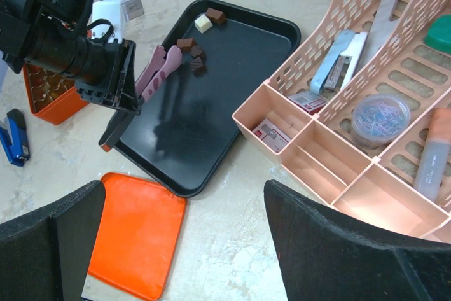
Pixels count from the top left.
left or right: which way must the orange lid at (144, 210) shift to be centred horizontally in the frame?
[a] right [b] left

[a]

Is moving left what the black tray at (176, 140) must do to come in line with the stationary gripper?
[a] No [b] Yes

[a]

To head to the black tray at (176, 140), should the orange lid move down or up in the image?
[a] up [b] down

[a]

